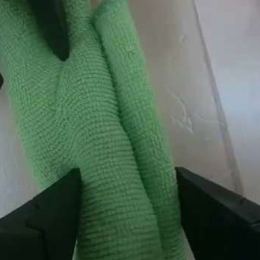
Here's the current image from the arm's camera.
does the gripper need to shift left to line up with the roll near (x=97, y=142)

Yes.

